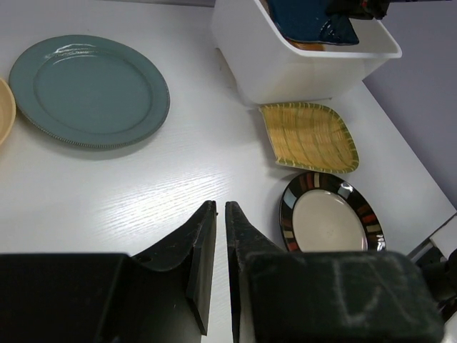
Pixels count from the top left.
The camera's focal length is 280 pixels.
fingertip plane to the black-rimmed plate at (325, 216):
17.6cm.
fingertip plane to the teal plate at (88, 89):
28.9cm.
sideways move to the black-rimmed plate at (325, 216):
Right 17.7cm.
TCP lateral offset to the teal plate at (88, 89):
Left 21.1cm.
